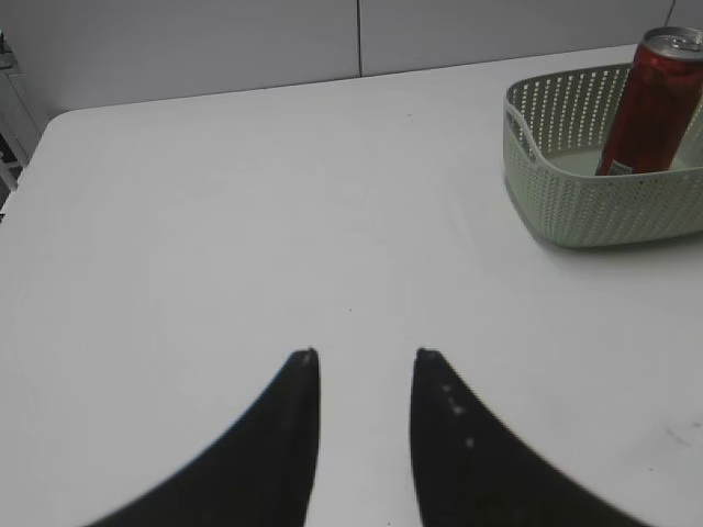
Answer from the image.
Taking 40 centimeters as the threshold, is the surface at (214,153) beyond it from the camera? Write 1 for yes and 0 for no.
1
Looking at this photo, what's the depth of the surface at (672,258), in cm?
The surface at (672,258) sits about 44 centimeters away.
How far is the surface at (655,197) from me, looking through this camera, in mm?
It's roughly 390 millimeters from the lens.
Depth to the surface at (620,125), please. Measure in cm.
43 centimeters, roughly.
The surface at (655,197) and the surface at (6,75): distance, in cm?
Close to 67 centimeters.
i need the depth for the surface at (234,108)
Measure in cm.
About 64 centimeters.
